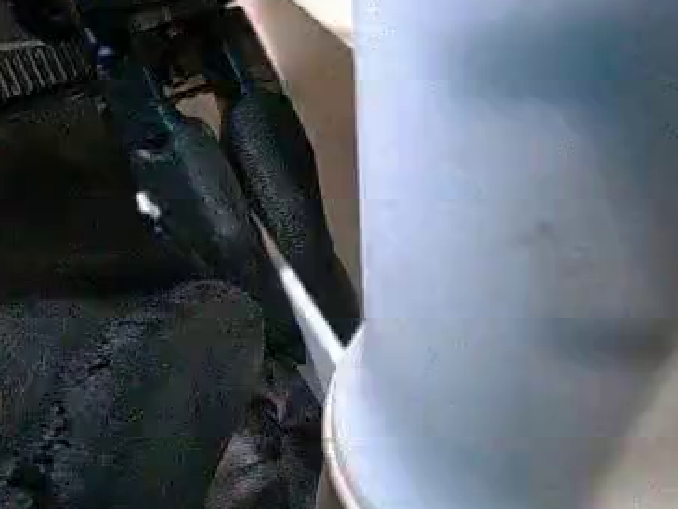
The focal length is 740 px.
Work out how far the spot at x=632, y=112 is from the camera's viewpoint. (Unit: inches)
1.9 in
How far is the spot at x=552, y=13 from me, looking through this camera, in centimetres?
4.6 cm
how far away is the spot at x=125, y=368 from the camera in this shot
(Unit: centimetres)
6.8 cm
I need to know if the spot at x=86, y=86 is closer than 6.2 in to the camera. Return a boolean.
false
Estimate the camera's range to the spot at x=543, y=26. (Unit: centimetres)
4.7 cm
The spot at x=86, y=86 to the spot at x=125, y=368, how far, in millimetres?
158 mm
